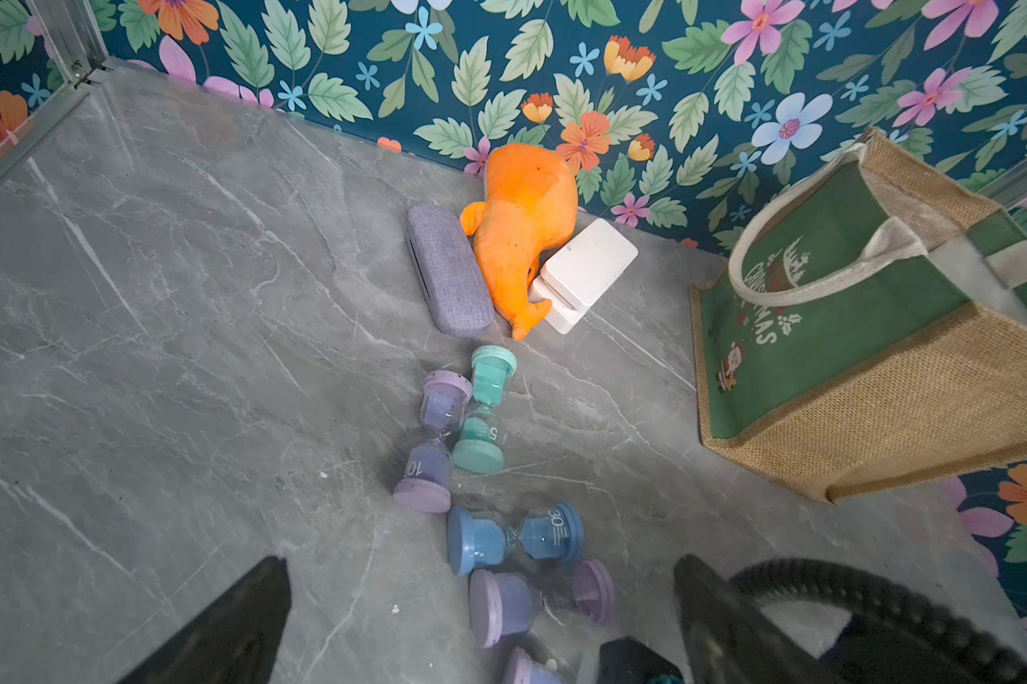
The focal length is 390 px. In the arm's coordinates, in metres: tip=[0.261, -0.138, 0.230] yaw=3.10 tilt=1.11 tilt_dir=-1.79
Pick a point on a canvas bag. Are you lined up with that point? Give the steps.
Canvas bag: pixel (871, 383)
Where the gripper would land if it went straight down: (378, 621)
Offset right in the picture ≈ 0.349 m
Offset up in the picture ≈ 0.149 m
Picture right, in the arm's axes = (cos(yaw), sin(yaw)) = (cos(3.10), sin(3.10)) = (-0.999, 0.042)
Picture up, in the arm's axes = (-sin(yaw), cos(yaw)) = (-0.042, -0.999)
Move = offset right × picture right + offset up × picture up = 0.349 × (-0.999, 0.042) + 0.149 × (-0.042, -0.999) = (-0.355, -0.134) m
New position = tip + move = (0.261, -0.138) + (-0.355, -0.134) = (-0.094, -0.272) m
Length of the move = √((-0.355)² + (-0.134)²) = 0.379 m
Lined up (within 0.02 m)? 0.379 ≥ 0.02, so no
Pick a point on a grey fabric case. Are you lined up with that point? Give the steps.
Grey fabric case: pixel (453, 286)
Where the gripper would land if it went straight down: (378, 621)
Offset right in the picture ≈ 0.026 m
Offset up in the picture ≈ 0.255 m
Picture right, in the arm's axes = (cos(yaw), sin(yaw)) = (cos(3.10), sin(3.10)) = (-0.999, 0.042)
Picture up, in the arm's axes = (-sin(yaw), cos(yaw)) = (-0.042, -0.999)
Move = offset right × picture right + offset up × picture up = 0.026 × (-0.999, 0.042) + 0.255 × (-0.042, -0.999) = (-0.037, -0.254) m
New position = tip + move = (0.261, -0.138) + (-0.037, -0.254) = (0.224, -0.392) m
Length of the move = √((-0.037)² + (-0.254)²) = 0.257 m
Lined up (within 0.02 m)? 0.257 ≥ 0.02, so no
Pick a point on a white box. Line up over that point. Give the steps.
White box: pixel (597, 254)
Where the gripper would land if it went straight down: (378, 621)
Offset right in the picture ≈ 0.188 m
Offset up in the picture ≈ 0.332 m
Picture right, in the arm's axes = (cos(yaw), sin(yaw)) = (cos(3.10), sin(3.10)) = (-0.999, 0.042)
Picture up, in the arm's axes = (-sin(yaw), cos(yaw)) = (-0.042, -0.999)
Move = offset right × picture right + offset up × picture up = 0.188 × (-0.999, 0.042) + 0.332 × (-0.042, -0.999) = (-0.202, -0.324) m
New position = tip + move = (0.261, -0.138) + (-0.202, -0.324) = (0.059, -0.462) m
Length of the move = √((-0.202)² + (-0.324)²) = 0.382 m
Already lined up (within 0.02 m)? 0.382 ≥ 0.02, so no
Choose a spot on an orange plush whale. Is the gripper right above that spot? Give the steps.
Orange plush whale: pixel (524, 223)
Where the gripper would land if it went straight down: (378, 621)
Offset right in the picture ≈ 0.091 m
Offset up in the picture ≈ 0.333 m
Picture right, in the arm's axes = (cos(yaw), sin(yaw)) = (cos(3.10), sin(3.10)) = (-0.999, 0.042)
Picture up, in the arm's axes = (-sin(yaw), cos(yaw)) = (-0.042, -0.999)
Move = offset right × picture right + offset up × picture up = 0.091 × (-0.999, 0.042) + 0.333 × (-0.042, -0.999) = (-0.105, -0.329) m
New position = tip + move = (0.261, -0.138) + (-0.105, -0.329) = (0.156, -0.467) m
Length of the move = √((-0.105)² + (-0.329)²) = 0.345 m
Lined up (within 0.02 m)? 0.345 ≥ 0.02, so no
